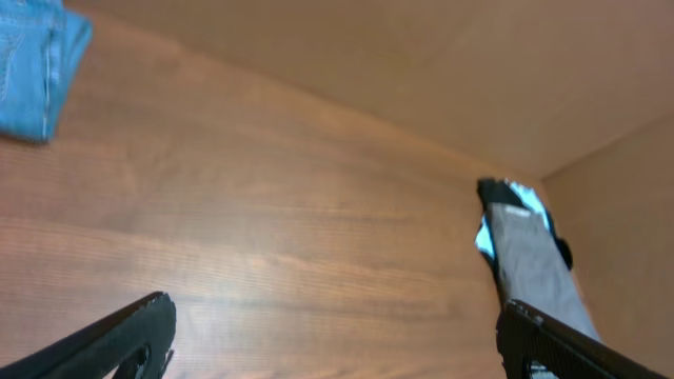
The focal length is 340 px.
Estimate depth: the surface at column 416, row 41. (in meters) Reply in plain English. Measured from the camera, the surface at column 416, row 41 is 0.627 m away.
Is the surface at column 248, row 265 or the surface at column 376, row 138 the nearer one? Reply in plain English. Comparing the surface at column 248, row 265 with the surface at column 376, row 138, the nearer to the camera is the surface at column 248, row 265.
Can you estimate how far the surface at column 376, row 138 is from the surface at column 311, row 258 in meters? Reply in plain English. In the real scene, the surface at column 311, row 258 and the surface at column 376, row 138 are separated by 0.343 m, point to point.
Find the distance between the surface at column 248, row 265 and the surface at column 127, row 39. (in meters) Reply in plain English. The surface at column 248, row 265 and the surface at column 127, row 39 sit about 0.425 m from each other.
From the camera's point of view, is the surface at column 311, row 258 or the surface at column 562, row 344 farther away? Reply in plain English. Between the surface at column 562, row 344 and the surface at column 311, row 258, the greater distance from the camera belongs to the surface at column 311, row 258.
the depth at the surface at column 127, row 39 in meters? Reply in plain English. Along the camera's viewing axis, the surface at column 127, row 39 is 0.562 m out.
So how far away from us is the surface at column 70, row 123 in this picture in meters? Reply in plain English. From where the picture was taken, the surface at column 70, row 123 is about 0.461 m away.
